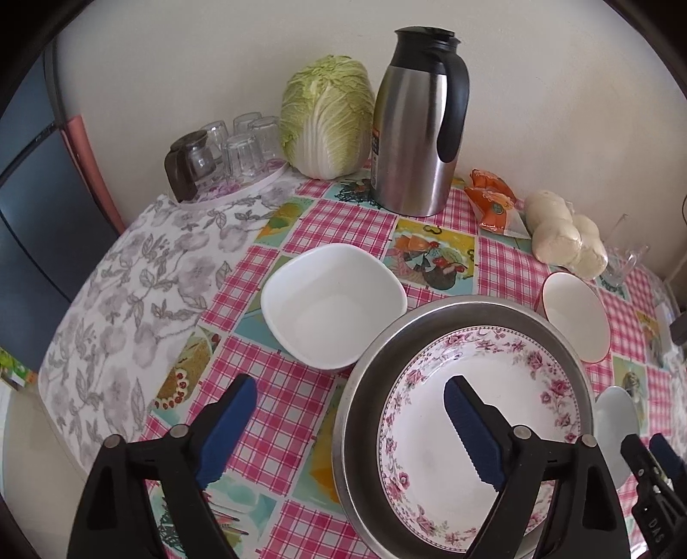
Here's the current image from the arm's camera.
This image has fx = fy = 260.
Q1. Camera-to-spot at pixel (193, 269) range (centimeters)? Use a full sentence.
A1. From where the picture was taken, the spot at pixel (193, 269) is about 31.4 cm away.

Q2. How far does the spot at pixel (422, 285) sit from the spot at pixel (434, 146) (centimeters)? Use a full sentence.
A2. Measured in 3D, the distance from the spot at pixel (434, 146) to the spot at pixel (422, 285) is 17.9 cm.

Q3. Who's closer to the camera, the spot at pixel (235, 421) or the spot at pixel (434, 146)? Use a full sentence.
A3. Of the spot at pixel (434, 146) and the spot at pixel (235, 421), the one nearer the lens is the spot at pixel (235, 421).

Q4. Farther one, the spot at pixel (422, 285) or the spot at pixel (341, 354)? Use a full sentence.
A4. Between the spot at pixel (422, 285) and the spot at pixel (341, 354), the object deeper in the scene is the spot at pixel (422, 285).

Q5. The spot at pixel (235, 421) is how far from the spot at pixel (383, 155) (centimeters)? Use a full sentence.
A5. The spot at pixel (235, 421) lies at a distance from the spot at pixel (383, 155) of about 34.6 cm.

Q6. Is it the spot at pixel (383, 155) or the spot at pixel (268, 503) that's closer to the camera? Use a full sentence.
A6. Of the spot at pixel (383, 155) and the spot at pixel (268, 503), the one in front from the camera's view is the spot at pixel (268, 503).

